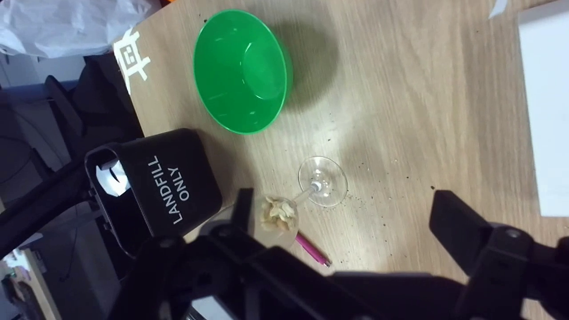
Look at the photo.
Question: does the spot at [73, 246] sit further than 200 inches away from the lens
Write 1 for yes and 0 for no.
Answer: 0

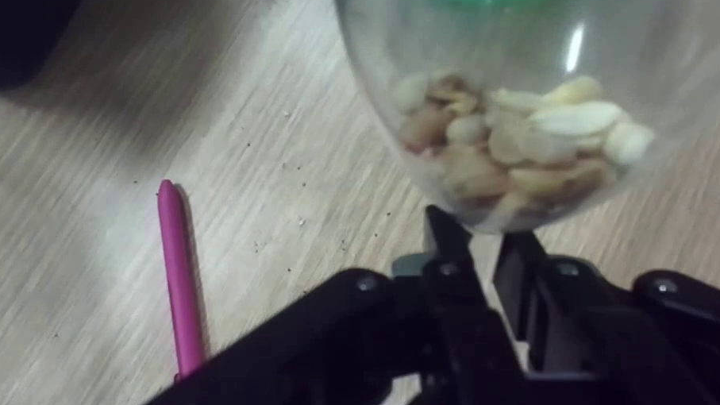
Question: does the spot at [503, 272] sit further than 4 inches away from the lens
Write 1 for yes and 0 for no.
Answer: 1

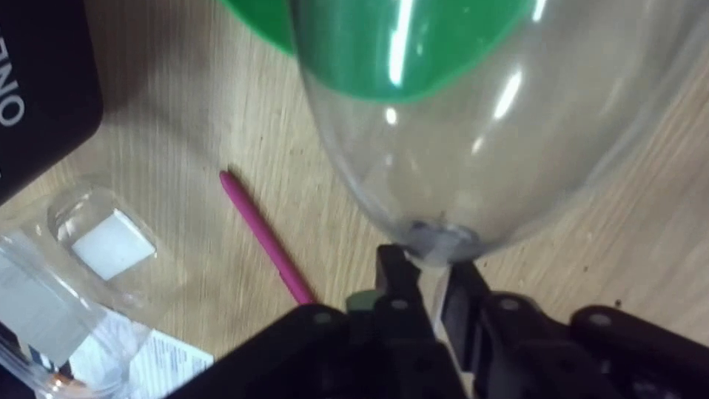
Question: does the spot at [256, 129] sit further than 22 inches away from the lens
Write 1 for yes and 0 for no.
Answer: 0

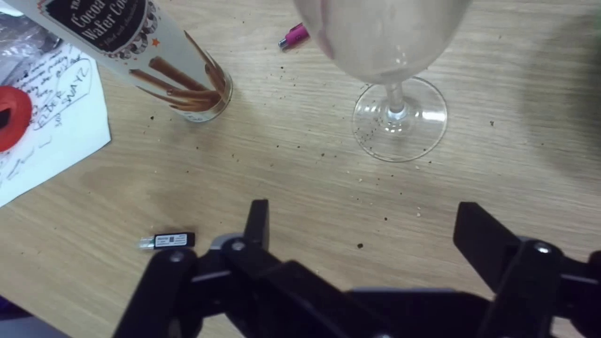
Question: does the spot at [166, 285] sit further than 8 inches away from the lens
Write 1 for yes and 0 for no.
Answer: 0

